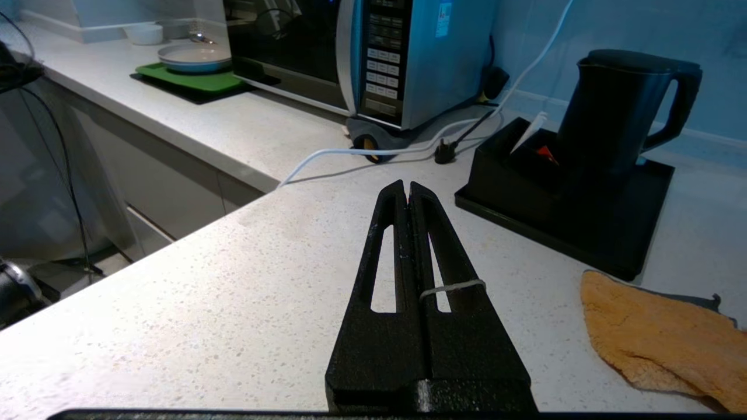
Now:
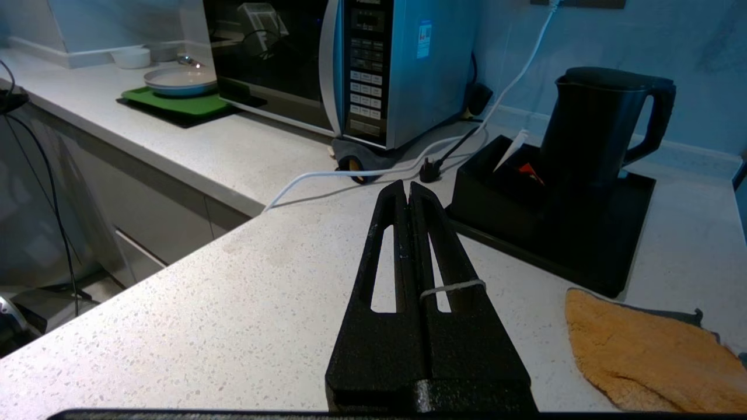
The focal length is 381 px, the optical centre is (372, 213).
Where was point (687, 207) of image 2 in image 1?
[706, 196]
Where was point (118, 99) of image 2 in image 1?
[132, 74]
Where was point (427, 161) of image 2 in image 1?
[442, 142]
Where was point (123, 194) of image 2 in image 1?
[135, 170]
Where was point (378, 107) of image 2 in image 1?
[395, 86]
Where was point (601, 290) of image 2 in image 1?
[617, 273]
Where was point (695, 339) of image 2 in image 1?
[713, 323]
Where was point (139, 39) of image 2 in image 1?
[152, 15]
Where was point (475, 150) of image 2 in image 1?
[491, 133]
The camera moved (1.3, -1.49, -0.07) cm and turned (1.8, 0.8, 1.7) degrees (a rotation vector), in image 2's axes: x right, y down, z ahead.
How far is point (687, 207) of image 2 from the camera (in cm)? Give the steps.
In image 1: (706, 196)
Lens distortion: small
Without the rotation = (706, 196) rotated by (-1.8, -0.8, -1.7) degrees = (696, 198)
Parallax in x = 696 - 687 = 9 px, too small to triangulate
Depth by eye ≈ 61.2 cm
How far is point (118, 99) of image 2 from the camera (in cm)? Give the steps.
In image 1: (132, 74)
Lens distortion: small
Without the rotation = (132, 74) rotated by (-1.8, -0.8, -1.7) degrees = (123, 93)
Parallax in y = 93 - 99 = -6 px, too small to triangulate
Depth by eye ≈ 100.2 cm
